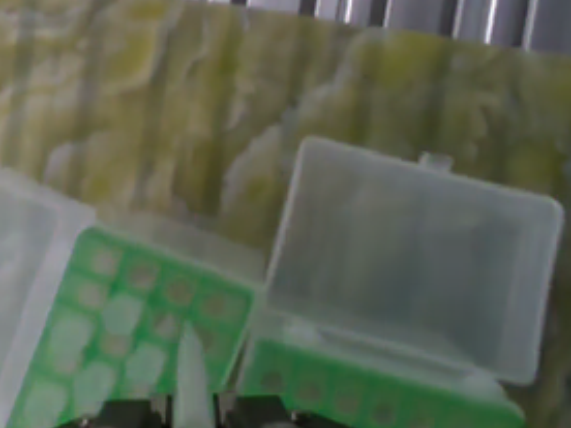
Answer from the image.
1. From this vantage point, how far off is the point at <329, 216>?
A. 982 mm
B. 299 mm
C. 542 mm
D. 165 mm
C. 542 mm
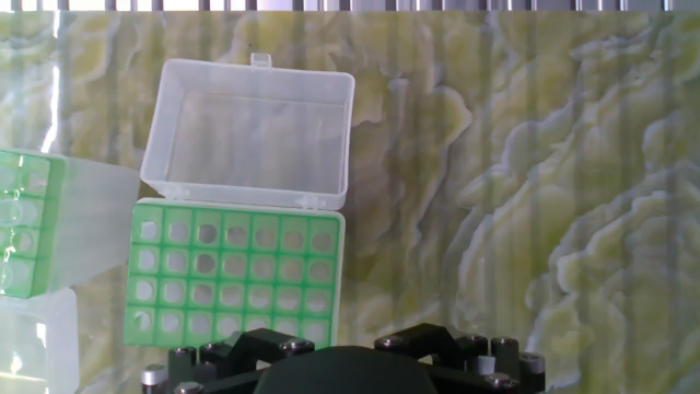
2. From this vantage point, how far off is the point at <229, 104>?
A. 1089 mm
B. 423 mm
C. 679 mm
B. 423 mm
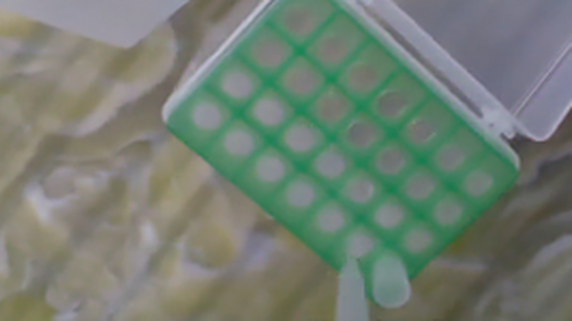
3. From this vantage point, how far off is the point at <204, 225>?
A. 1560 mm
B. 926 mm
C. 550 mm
C. 550 mm
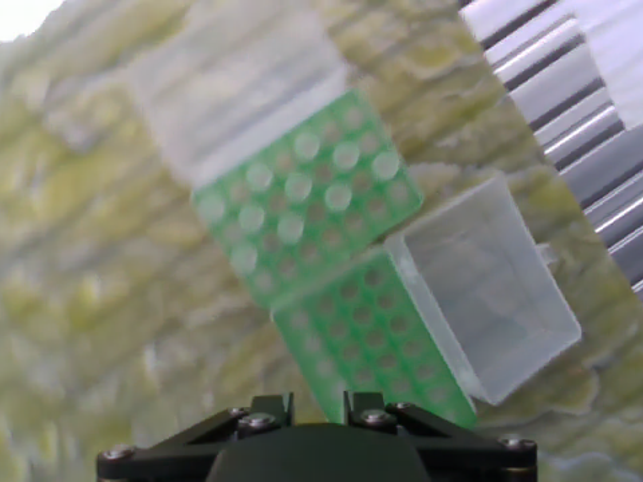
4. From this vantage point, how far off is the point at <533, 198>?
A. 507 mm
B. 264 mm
A. 507 mm
